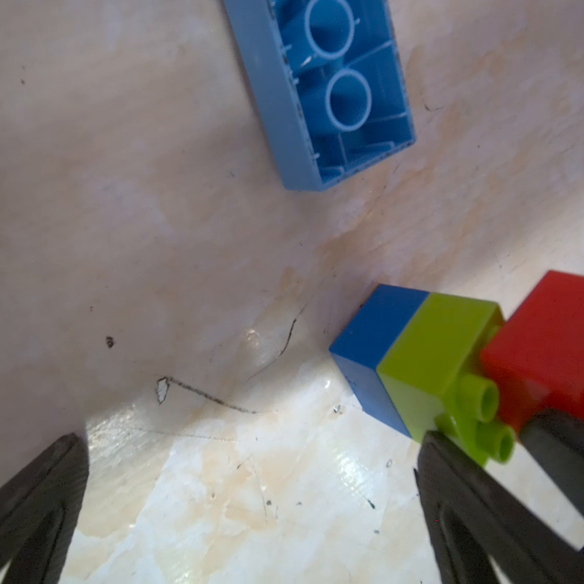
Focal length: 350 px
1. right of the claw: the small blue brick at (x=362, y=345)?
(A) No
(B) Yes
B
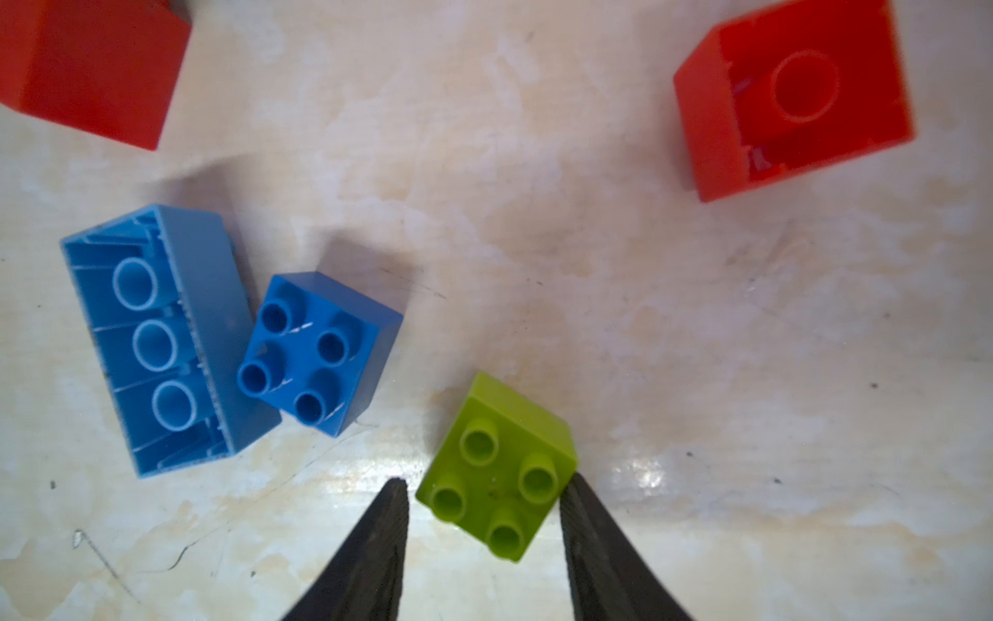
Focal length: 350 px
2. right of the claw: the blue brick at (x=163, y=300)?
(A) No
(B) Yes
A
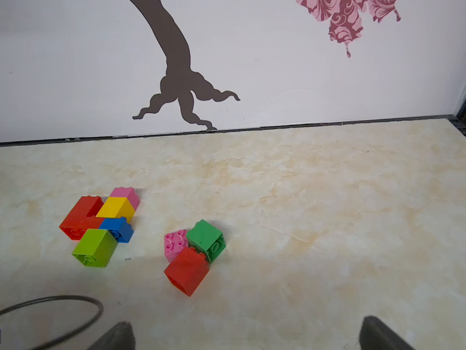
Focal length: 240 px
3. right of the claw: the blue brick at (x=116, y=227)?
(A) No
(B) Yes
A
